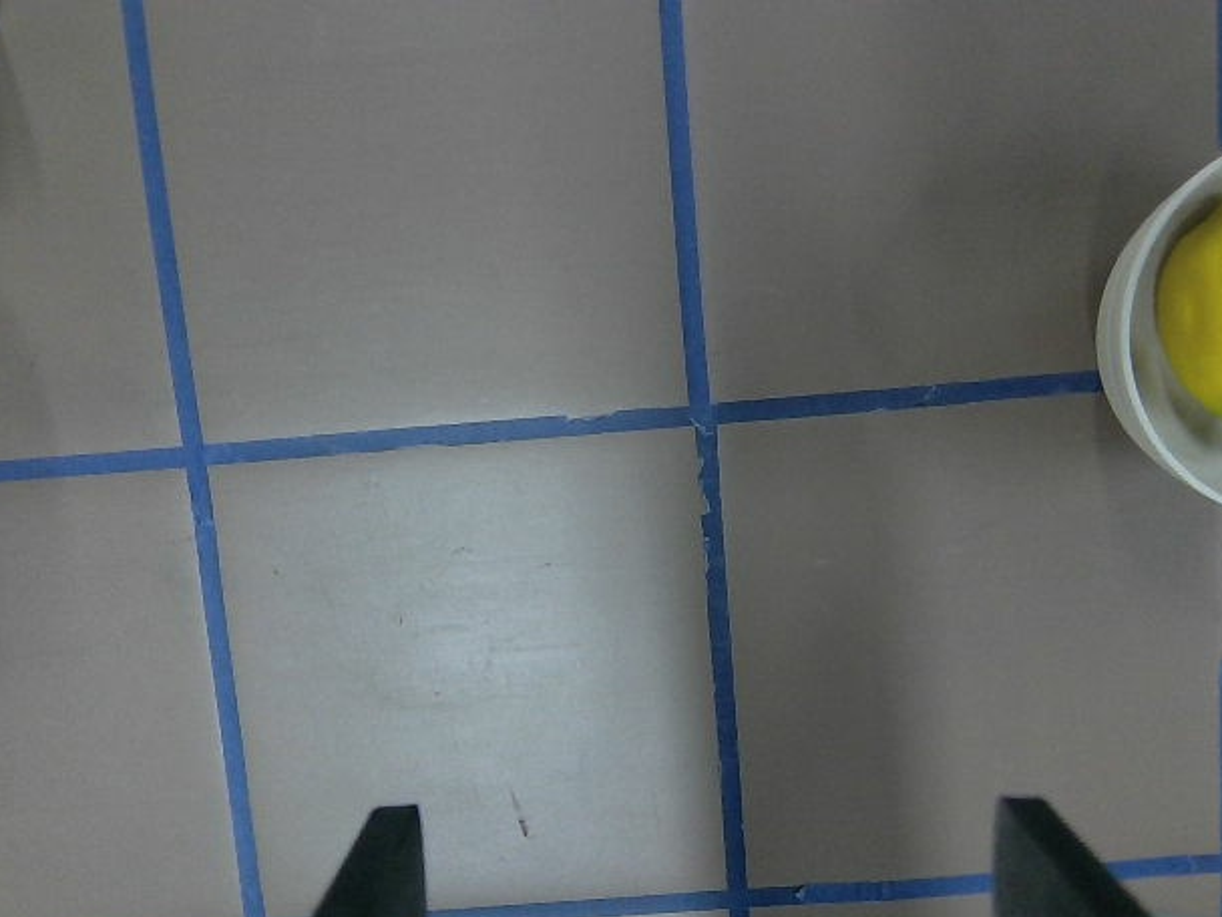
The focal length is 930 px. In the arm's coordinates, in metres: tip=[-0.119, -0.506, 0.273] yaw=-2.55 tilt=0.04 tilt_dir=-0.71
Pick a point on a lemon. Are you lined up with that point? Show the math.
Lemon: at (1212, 286)
Spot straight below the gripper: (668, 564)
Gap right in the image ≈ 0.224 m
Gap up in the image ≈ 0.118 m
Image right, in the arm's axes = (cos(yaw), sin(yaw)) = (cos(-2.55), sin(-2.55)) = (-0.830, -0.558)
Image up, in the arm's axes = (-sin(yaw), cos(yaw)) = (0.558, -0.830)
Move = gap right · image right + gap up · image up = 0.224 · (-0.830, -0.558) + 0.118 · (0.558, -0.830) = (-0.120, -0.223) m
Target = tip + move = (-0.119, -0.506) + (-0.120, -0.223) = (-0.239, -0.729) m
Distance to move = √((-0.120)² + (-0.223)²) = 0.253 m
Lined up (within 0.02 m)? 0.253 ≥ 0.02, so no
